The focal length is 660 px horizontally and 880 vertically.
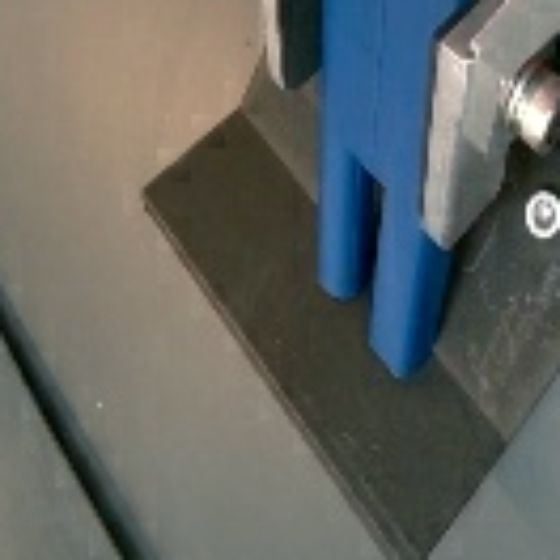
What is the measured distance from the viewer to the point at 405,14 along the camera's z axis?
0.121 m

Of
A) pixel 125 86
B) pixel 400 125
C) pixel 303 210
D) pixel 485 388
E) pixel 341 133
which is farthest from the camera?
pixel 125 86

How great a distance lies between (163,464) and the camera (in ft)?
0.912

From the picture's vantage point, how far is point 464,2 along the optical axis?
0.358 ft

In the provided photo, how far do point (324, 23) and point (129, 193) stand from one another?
149 millimetres

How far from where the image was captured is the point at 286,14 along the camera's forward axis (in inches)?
5.55

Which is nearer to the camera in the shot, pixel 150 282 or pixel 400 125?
pixel 400 125

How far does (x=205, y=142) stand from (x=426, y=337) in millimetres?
89

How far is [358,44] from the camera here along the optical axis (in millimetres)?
136

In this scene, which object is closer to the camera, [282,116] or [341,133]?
[341,133]

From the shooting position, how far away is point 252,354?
196mm

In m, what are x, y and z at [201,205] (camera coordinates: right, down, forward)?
(-0.024, -0.018, 0.212)

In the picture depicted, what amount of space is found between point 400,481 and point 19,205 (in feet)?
0.711

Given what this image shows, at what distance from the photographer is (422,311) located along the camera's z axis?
0.172 m

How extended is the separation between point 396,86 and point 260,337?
0.267 ft

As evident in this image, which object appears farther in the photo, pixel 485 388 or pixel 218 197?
pixel 218 197

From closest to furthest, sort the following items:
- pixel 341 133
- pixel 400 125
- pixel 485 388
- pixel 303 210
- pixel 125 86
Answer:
pixel 400 125 → pixel 341 133 → pixel 485 388 → pixel 303 210 → pixel 125 86

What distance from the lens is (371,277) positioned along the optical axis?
7.88 inches

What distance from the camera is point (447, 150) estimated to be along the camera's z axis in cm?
11.4

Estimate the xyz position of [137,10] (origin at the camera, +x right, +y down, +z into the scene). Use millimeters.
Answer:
(-54, -79, 260)

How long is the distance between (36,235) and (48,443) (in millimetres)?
70

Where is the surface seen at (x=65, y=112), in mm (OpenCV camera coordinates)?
(-91, -54, 292)

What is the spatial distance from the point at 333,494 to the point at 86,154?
14.9cm
